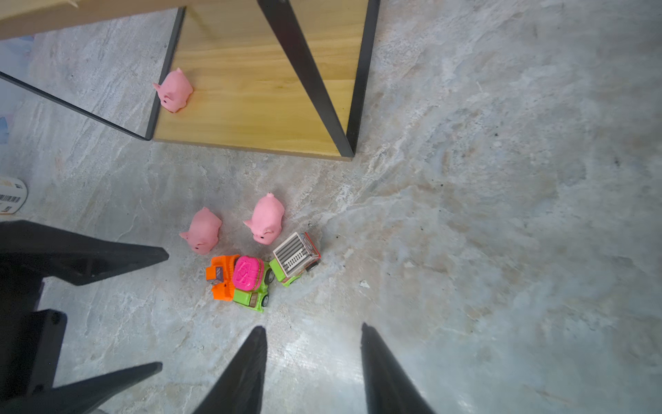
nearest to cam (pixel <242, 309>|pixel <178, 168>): pixel <242, 309>
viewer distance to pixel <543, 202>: 18.2 centimetres
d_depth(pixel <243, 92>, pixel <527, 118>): 8.7 centimetres
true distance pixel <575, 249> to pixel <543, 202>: 3.7 centimetres
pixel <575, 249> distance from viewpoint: 17.1 centimetres
